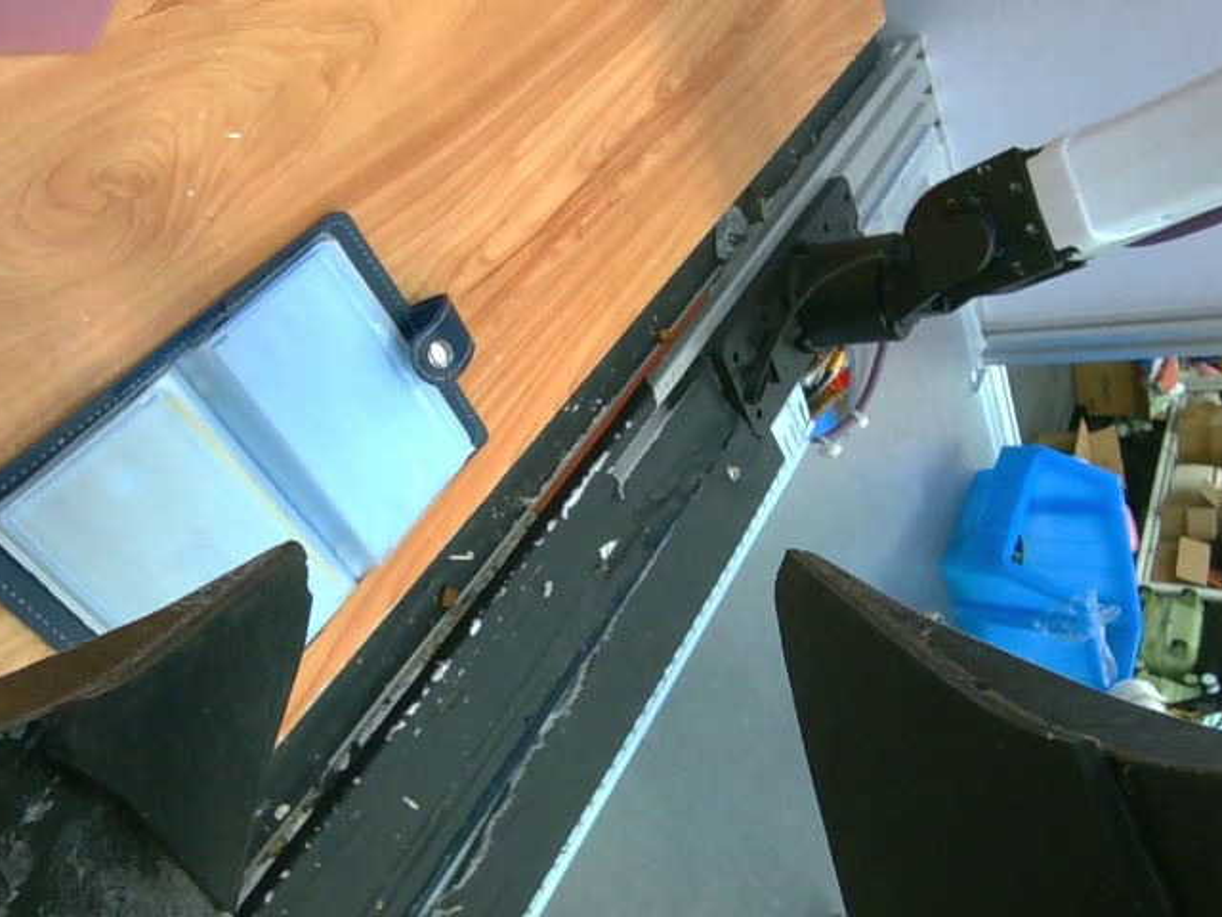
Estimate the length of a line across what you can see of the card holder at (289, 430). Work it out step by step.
Actual span ≈ 16.2 cm
Opposite edges: (46, 638), (458, 319)
Span in pixels = √((458 - 46)² + (638 - 319)²) = 521 px
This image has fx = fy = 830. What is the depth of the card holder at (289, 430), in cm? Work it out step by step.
Distance from the camera = focal length · actual span / span in pixels = 830 · 16.2 / 521 = 25.8 cm
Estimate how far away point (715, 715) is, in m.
0.47
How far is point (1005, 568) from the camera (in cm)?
67.6
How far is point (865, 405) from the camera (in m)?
0.59
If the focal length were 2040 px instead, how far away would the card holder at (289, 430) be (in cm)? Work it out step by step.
Distance from the camera = focal length · actual span / span in pixels = 2040 · 16.2 / 521 = 63.4 cm
